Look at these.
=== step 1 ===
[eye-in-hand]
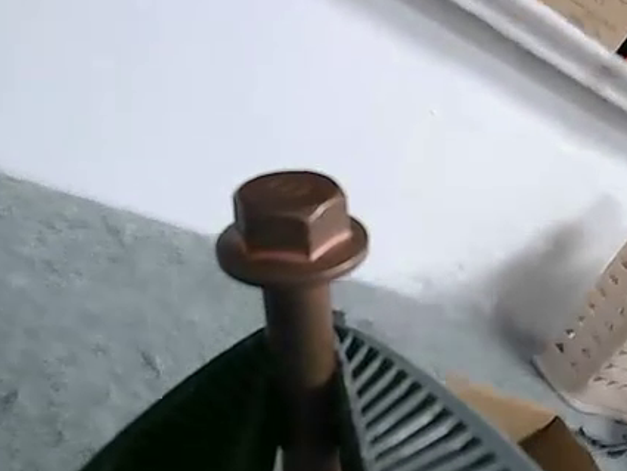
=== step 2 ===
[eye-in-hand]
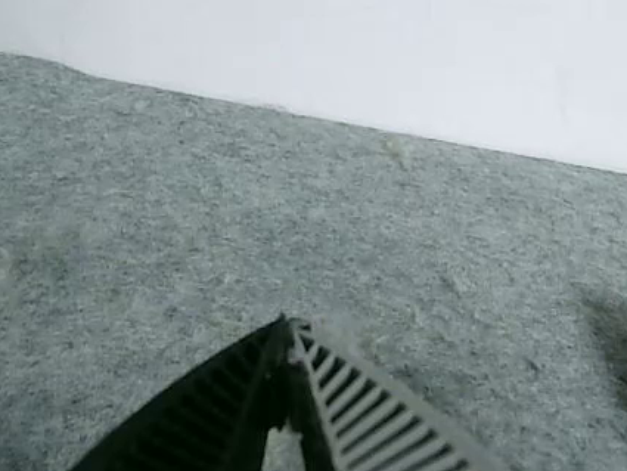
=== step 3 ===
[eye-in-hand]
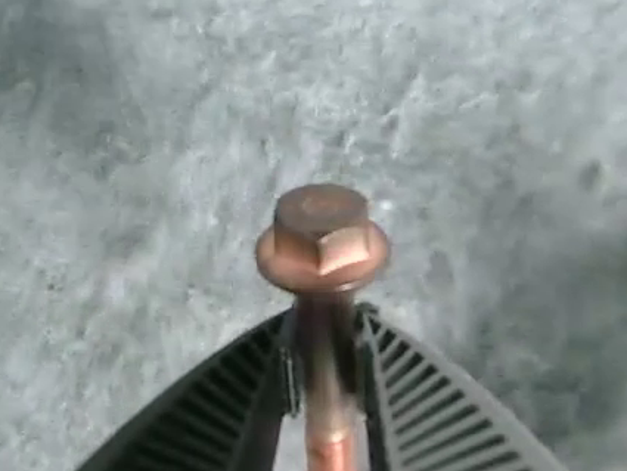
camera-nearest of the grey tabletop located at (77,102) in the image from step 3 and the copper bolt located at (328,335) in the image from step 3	copper bolt
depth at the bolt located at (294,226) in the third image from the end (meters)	0.100
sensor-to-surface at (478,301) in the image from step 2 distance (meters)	0.327
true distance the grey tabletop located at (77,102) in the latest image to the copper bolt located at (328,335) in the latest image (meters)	0.119
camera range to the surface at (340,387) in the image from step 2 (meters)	0.105
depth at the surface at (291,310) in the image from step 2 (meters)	0.293
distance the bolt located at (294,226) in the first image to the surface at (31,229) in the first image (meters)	0.326
